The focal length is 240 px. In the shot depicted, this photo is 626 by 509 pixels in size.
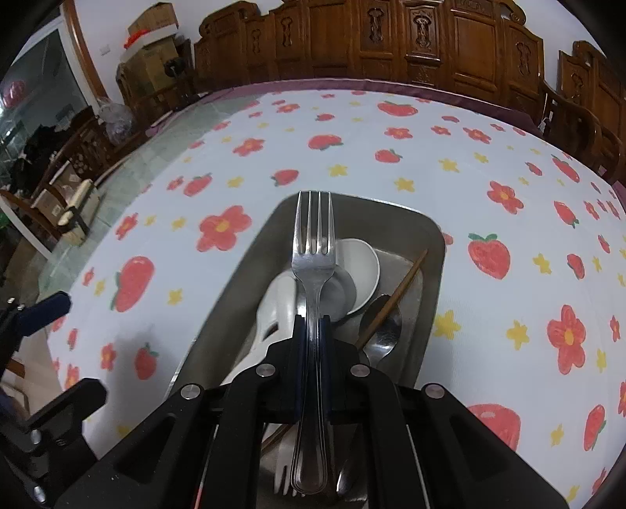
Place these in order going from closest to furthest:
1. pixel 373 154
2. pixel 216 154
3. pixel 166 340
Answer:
1. pixel 166 340
2. pixel 373 154
3. pixel 216 154

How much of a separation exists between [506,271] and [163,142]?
0.769m

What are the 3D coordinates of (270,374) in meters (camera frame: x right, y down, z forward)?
(-0.014, 0.038, 0.077)

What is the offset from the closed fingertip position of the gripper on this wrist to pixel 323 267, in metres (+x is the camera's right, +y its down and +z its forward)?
(0.006, -0.035, 0.018)

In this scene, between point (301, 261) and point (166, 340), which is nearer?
point (301, 261)

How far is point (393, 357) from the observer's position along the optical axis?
6.01 inches

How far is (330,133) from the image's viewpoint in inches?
13.37

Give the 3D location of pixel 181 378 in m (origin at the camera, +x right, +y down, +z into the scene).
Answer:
(-0.078, 0.068, 0.117)

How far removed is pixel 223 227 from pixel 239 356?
147 mm

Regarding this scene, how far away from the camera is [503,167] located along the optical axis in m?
0.249

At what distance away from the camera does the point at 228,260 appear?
0.227 meters

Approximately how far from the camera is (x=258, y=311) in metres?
0.174

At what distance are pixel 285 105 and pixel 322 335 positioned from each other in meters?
0.528

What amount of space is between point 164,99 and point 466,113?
5.647ft

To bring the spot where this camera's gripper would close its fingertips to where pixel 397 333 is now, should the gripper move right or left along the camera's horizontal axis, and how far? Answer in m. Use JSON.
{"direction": "right", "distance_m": 0.058}

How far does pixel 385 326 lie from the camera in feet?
0.505

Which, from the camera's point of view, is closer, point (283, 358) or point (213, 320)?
point (283, 358)

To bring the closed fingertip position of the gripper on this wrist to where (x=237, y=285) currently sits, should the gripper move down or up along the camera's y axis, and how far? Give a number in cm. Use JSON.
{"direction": "up", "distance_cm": 2.3}

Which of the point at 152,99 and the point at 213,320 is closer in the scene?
the point at 213,320

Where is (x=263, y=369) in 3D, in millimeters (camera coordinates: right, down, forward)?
(-17, 38, 80)

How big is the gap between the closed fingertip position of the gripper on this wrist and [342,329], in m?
0.045

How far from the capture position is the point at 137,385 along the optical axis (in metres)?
0.164

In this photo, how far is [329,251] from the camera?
6.00 inches

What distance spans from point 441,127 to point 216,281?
41.1 cm

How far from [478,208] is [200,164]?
0.420m

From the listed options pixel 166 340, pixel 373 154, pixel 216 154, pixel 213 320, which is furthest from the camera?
pixel 216 154

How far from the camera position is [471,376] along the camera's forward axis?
13.3cm
